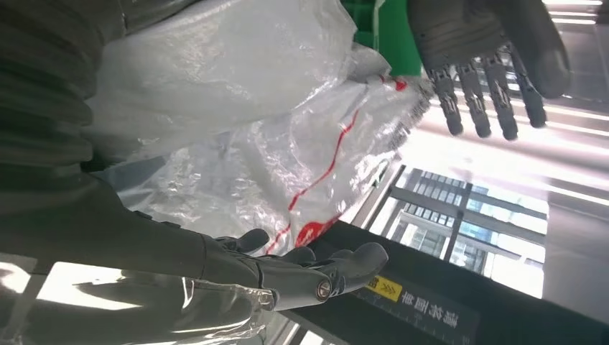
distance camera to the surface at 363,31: 42.7cm
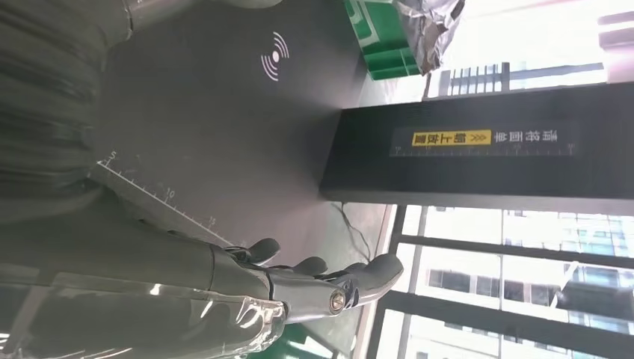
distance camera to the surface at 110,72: 20.4cm
